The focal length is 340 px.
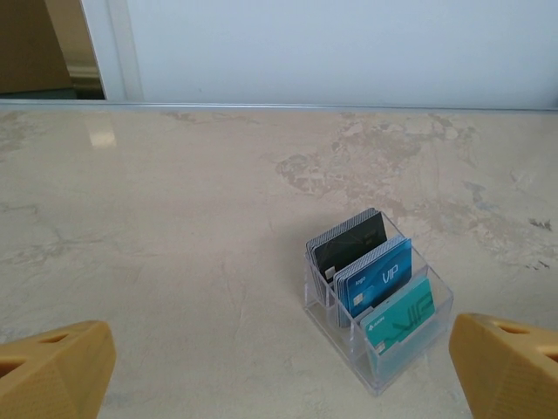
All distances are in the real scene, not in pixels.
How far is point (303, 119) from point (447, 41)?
33.3cm

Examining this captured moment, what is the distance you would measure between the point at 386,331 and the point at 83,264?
0.290 m

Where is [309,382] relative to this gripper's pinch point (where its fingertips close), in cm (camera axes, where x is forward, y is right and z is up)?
(18.9, 2.8, -11.2)

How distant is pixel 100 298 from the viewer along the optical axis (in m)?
0.311

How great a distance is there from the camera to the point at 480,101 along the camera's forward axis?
2.469 feet

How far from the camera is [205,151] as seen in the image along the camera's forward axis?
47.2 cm

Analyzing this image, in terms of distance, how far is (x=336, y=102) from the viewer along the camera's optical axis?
69.7cm

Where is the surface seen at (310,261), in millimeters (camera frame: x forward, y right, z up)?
(291, 30, -46)

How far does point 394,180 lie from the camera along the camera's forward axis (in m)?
0.477

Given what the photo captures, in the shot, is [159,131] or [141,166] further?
[159,131]

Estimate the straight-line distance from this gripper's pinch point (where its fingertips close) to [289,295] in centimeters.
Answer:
24.8

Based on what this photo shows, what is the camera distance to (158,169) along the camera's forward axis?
436 mm

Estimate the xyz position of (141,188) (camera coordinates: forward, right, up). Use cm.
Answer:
(41.0, -16.2, 2.3)

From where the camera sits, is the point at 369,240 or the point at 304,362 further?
the point at 369,240

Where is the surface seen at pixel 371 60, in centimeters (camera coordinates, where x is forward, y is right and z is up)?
(64.0, 18.2, 27.7)

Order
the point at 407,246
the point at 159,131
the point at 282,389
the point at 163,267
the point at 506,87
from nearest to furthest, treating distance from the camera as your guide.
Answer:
1. the point at 282,389
2. the point at 407,246
3. the point at 163,267
4. the point at 159,131
5. the point at 506,87

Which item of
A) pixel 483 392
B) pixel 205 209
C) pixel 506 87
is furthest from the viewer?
pixel 506 87

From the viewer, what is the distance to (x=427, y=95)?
0.718 meters

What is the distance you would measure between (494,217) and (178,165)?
1.397 ft

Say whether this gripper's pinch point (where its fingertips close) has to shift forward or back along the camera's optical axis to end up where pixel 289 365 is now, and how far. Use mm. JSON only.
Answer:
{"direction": "forward", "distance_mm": 197}

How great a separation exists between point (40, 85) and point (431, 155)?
2127 mm

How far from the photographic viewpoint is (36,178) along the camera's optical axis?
401 millimetres

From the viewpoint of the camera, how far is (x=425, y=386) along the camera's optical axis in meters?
0.291

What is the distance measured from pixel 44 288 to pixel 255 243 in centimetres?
20.4

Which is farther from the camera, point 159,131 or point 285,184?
point 159,131

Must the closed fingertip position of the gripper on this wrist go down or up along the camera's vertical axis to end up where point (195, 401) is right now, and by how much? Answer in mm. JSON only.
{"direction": "down", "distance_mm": 117}

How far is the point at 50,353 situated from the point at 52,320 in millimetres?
270
